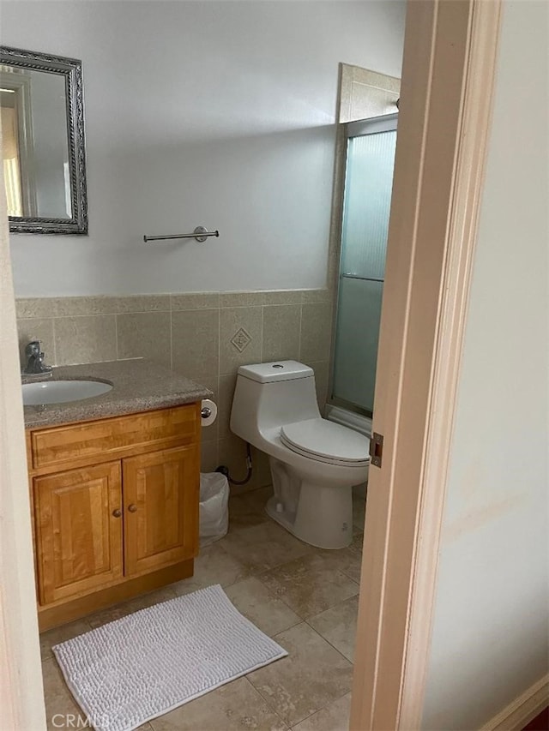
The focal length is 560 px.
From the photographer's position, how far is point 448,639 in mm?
1267

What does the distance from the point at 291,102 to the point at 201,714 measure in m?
2.47

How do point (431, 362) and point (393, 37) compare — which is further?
point (393, 37)

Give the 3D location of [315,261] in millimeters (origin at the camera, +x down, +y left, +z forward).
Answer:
(-538, -211, 2912)

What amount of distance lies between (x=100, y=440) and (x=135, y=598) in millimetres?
694

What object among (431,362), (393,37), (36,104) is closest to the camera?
(431,362)

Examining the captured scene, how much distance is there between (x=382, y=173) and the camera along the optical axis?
275cm

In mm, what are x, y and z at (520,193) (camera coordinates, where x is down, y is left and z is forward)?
(-327, -466, 1065)

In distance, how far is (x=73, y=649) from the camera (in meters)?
1.83

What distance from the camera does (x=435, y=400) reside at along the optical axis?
1026mm

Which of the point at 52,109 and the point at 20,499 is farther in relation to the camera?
the point at 52,109

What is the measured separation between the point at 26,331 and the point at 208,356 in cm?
81

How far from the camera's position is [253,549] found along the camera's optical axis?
2.45 metres

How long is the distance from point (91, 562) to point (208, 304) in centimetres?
121

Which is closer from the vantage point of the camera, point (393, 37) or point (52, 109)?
point (52, 109)

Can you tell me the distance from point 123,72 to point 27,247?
2.53 ft

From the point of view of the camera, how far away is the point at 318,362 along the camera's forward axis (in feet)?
9.96

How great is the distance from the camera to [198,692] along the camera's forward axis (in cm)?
169

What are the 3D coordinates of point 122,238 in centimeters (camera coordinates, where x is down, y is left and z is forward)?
(-52, 62, 229)

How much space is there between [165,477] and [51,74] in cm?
150

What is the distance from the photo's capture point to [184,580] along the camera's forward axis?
2217mm

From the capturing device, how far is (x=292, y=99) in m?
2.63

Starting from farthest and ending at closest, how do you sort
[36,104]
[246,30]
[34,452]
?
[246,30] > [36,104] > [34,452]
